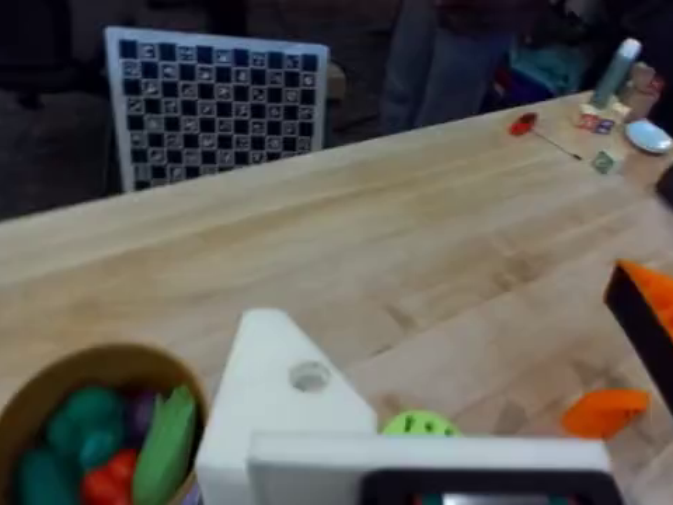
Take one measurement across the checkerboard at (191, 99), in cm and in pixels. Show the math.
Real size ≈ 65.2 cm
Edge pixels: (113, 110), (327, 82)
Size in the image = sqrt((327 - 113)^2 + (110 - 82)^2) = 216 px
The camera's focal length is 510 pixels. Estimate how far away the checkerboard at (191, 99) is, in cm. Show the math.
Distance from the camera = focal length * real size / size in the image = 510 * 65.2 / 216 = 153.9 cm
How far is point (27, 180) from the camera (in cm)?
172.4
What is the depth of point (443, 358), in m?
0.553
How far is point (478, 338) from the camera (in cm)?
57.9
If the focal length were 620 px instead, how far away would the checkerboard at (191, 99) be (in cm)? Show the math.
Distance from the camera = focal length * real size / size in the image = 620 * 65.2 / 216 = 187.1 cm
